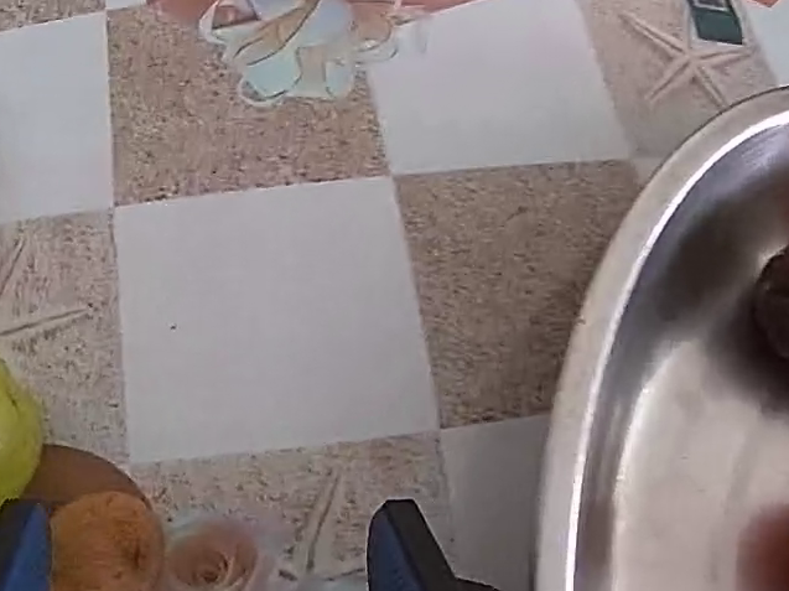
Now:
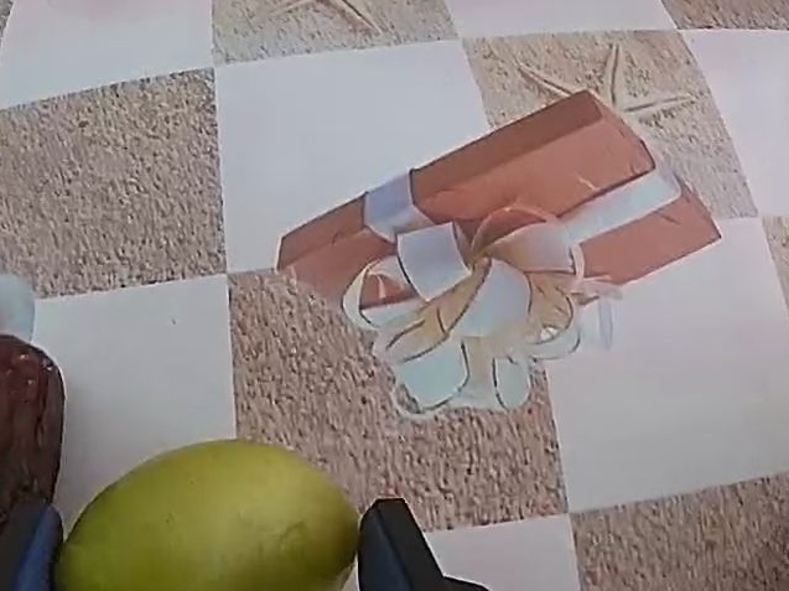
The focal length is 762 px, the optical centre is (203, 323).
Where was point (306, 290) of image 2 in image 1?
[169, 18]
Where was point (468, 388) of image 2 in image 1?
[302, 83]
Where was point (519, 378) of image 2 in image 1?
[345, 76]
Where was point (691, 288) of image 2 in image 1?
[498, 17]
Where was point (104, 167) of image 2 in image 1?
out of view
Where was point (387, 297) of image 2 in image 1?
[234, 20]
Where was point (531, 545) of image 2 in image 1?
[360, 199]
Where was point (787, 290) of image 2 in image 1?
[589, 26]
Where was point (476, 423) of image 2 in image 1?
[308, 107]
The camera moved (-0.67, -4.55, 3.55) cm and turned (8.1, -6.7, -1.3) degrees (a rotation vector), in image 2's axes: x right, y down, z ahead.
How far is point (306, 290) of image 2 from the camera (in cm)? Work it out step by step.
Match in image 1: (169, 18)
Lens distortion: too large to triangulate
Depth by eye ≈ 16.1 cm
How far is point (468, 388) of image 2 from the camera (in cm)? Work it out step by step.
Match in image 1: (302, 83)
Lens distortion: too large to triangulate
Depth by eye ≈ 14.6 cm
